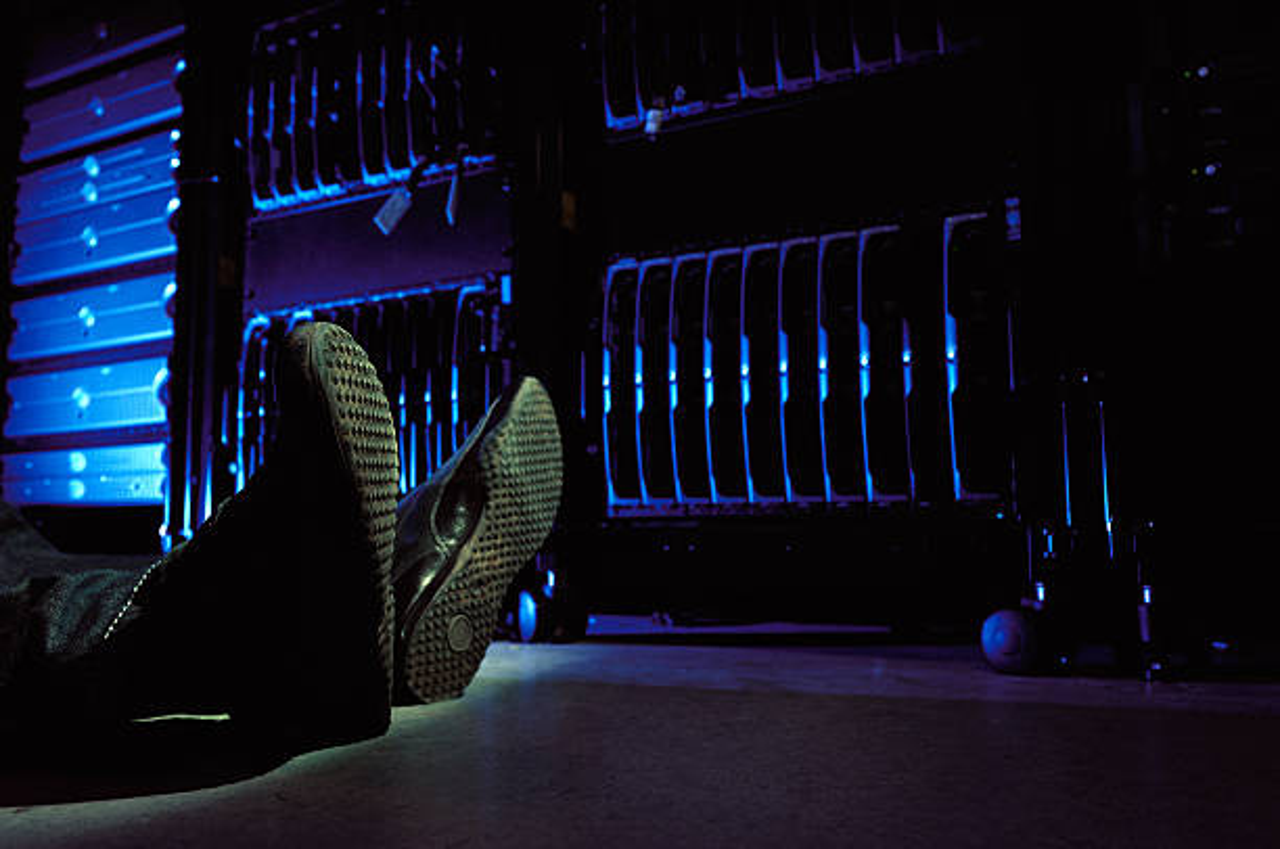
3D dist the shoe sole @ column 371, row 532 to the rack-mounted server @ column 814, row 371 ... 28.6 inches
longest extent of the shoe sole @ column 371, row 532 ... 10.4 inches
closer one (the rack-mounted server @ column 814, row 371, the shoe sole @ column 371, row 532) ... the shoe sole
